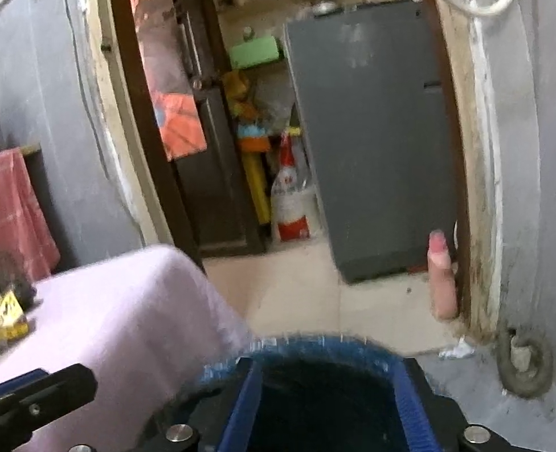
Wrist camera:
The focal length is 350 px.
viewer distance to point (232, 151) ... 1.46 m
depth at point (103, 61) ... 0.62 m
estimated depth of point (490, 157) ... 0.57 m
